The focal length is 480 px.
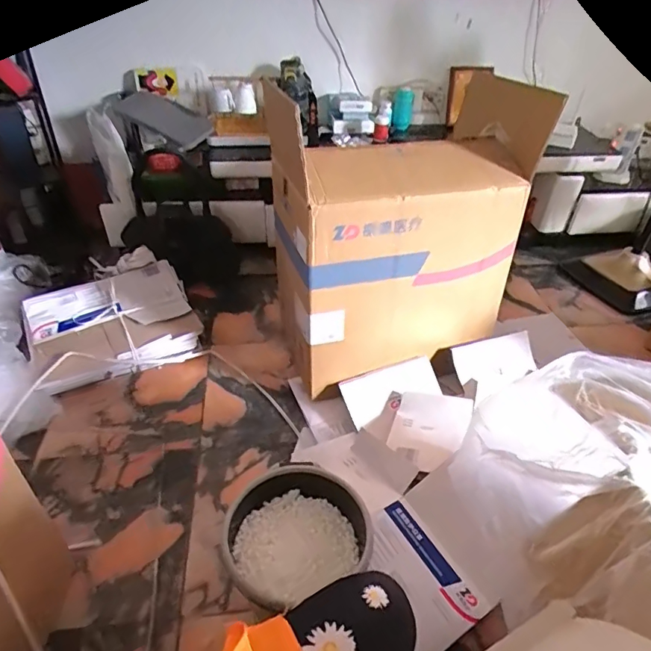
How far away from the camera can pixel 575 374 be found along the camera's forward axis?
0.728 meters

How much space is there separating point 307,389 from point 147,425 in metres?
0.415

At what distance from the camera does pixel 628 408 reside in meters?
0.652

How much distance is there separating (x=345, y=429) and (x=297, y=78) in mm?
1234

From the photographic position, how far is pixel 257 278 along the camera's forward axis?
1720 mm

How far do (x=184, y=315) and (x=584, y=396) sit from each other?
106.6 cm

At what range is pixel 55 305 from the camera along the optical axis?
136.8cm

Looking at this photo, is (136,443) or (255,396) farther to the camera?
(255,396)

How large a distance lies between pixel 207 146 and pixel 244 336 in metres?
0.725

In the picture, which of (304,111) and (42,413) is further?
(304,111)

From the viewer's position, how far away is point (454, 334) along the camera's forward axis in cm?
128.9

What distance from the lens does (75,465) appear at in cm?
113.7

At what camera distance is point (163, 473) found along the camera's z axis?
3.700ft

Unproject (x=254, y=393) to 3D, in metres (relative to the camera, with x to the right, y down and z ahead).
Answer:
(-0.199, 0.193, 1.363)

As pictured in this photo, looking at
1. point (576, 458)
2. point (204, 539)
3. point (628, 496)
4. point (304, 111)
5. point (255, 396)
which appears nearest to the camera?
point (628, 496)

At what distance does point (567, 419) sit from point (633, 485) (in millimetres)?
185

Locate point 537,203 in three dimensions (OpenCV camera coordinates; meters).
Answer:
(0.828, -0.476, 1.885)

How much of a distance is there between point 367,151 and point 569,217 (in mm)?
1133

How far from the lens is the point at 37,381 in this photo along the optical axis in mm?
1222

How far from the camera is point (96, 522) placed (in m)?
1.011

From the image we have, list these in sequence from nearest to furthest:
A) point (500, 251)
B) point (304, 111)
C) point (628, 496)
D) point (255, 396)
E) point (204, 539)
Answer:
point (628, 496)
point (204, 539)
point (500, 251)
point (255, 396)
point (304, 111)

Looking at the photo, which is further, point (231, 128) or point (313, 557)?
point (231, 128)

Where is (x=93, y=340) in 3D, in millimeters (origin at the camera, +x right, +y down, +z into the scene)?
(-625, 41, 1302)
